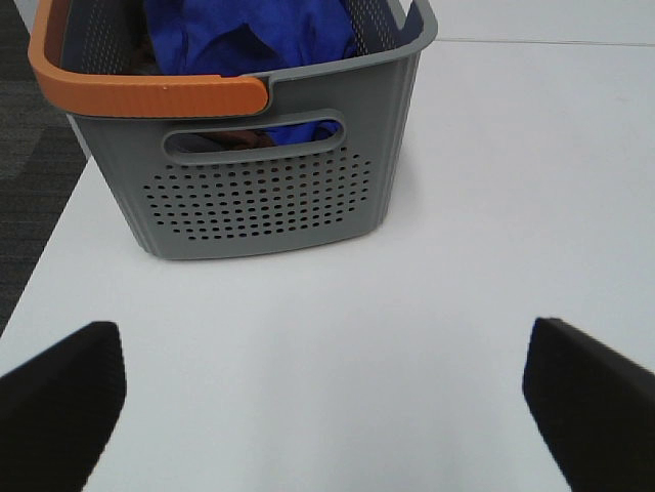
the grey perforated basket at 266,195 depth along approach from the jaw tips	10.4 inches
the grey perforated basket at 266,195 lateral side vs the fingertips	left
